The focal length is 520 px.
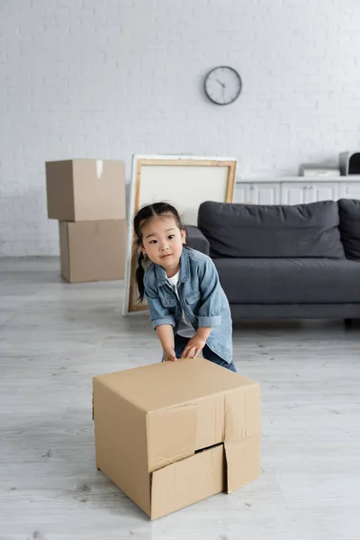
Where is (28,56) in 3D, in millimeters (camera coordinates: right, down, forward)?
(-1507, -2125, 5168)

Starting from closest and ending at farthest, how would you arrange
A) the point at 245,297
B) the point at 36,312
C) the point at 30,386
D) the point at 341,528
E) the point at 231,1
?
the point at 341,528
the point at 30,386
the point at 245,297
the point at 36,312
the point at 231,1

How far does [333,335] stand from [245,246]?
68 centimetres

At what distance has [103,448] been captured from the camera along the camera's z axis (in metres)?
1.43

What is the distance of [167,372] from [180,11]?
15.1 ft

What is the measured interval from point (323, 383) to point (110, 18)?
4370 millimetres

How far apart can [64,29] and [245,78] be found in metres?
1.85

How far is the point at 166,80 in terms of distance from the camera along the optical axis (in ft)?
17.0

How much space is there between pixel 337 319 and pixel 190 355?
152 cm

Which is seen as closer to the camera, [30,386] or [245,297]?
[30,386]

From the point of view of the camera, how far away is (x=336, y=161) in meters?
5.34

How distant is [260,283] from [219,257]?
0.38 meters

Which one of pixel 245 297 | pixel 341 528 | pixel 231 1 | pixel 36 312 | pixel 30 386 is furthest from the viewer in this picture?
pixel 231 1

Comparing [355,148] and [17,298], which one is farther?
[355,148]

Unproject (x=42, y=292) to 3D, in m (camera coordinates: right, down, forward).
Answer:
(-1.01, 0.16, 3.84)

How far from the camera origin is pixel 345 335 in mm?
2783

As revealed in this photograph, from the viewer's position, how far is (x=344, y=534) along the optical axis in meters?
1.21

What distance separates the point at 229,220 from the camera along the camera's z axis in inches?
117

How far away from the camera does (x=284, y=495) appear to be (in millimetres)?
1360

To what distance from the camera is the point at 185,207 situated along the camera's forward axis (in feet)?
10.7

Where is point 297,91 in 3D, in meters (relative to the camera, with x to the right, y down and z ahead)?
(1.19, -1.80, 5.25)

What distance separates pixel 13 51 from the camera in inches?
203
